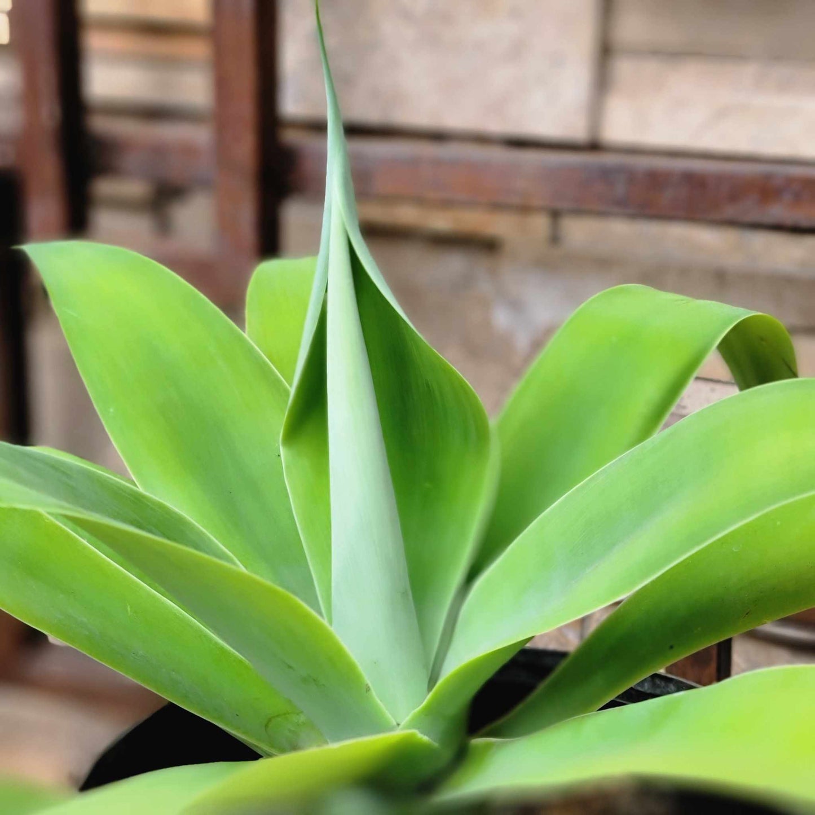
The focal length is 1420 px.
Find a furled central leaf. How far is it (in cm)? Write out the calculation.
Pixel: (377, 458)
Endpoints: (329, 76), (412, 707)
Span in the image = sqrt((412 - 329)^2 + (707 - 76)^2) = 636 px
Real span: about 26.2 cm
Depth = focal length * real span / span in the image = 1420 * 26.2 / 636 = 58.5 cm
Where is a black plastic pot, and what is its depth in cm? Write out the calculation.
Pixel: (220, 747)
Endpoints: (98, 759), (688, 685)
Span in the image = sqrt((688 - 98)^2 + (759 - 685)^2) = 595 px
Real span: about 26.7 cm
Depth = focal length * real span / span in the image = 1420 * 26.7 / 595 = 63.7 cm
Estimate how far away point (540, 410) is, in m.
0.652
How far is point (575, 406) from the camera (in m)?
0.639
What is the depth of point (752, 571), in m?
0.531
